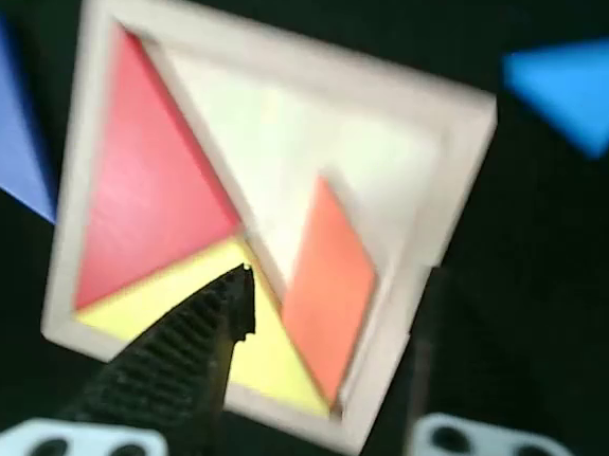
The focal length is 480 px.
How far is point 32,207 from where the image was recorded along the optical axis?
160 millimetres

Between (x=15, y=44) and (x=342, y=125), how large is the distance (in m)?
0.107

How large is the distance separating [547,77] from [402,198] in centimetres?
5.2

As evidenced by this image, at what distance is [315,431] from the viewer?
0.183 meters

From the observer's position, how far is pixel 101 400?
0.084 meters

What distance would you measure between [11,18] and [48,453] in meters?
0.135

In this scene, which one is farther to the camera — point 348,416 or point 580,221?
point 348,416

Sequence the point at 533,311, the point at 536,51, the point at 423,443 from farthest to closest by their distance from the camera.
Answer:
the point at 533,311 > the point at 536,51 > the point at 423,443

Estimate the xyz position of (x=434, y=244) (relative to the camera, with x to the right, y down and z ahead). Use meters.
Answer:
(0.042, 0.005, 0.156)

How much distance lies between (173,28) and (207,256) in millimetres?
74

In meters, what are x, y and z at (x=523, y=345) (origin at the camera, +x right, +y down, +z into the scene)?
(0.074, 0.040, 0.166)

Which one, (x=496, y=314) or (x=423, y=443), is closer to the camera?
(x=423, y=443)

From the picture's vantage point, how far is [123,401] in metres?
0.084

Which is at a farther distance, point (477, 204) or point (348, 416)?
point (348, 416)

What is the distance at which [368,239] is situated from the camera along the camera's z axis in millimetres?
159

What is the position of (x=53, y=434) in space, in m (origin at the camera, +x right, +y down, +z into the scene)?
(-0.039, 0.032, 0.075)

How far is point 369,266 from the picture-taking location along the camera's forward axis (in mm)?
161

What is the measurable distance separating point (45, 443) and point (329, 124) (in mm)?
110

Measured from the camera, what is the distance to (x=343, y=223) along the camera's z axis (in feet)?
0.518

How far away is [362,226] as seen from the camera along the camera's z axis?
0.158 metres

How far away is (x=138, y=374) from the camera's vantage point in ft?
0.297

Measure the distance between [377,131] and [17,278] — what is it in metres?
0.138

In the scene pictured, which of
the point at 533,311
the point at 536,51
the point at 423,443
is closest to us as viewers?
the point at 423,443
